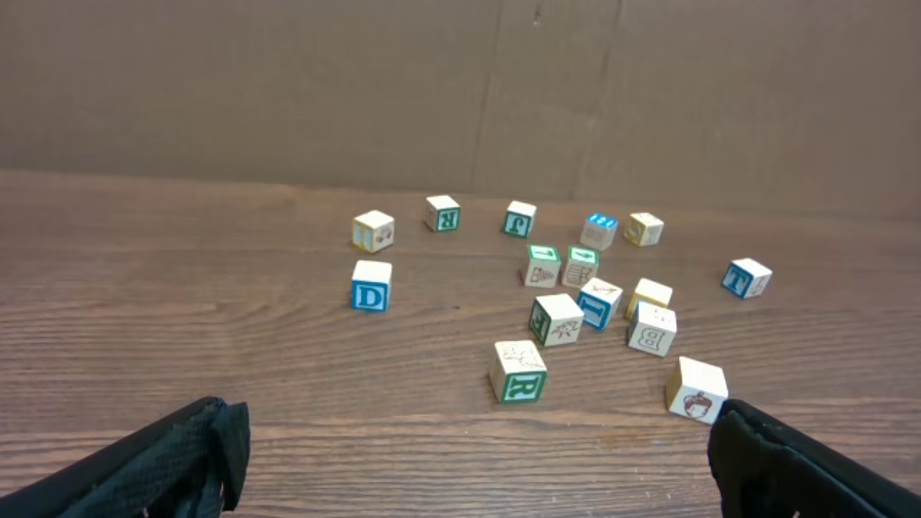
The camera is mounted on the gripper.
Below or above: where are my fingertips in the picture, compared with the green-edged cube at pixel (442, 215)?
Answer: below
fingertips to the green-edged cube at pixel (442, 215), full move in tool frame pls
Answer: 22mm left, 112mm down and 419mm forward
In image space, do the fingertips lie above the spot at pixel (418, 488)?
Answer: yes
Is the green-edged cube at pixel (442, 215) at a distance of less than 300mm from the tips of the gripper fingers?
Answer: no
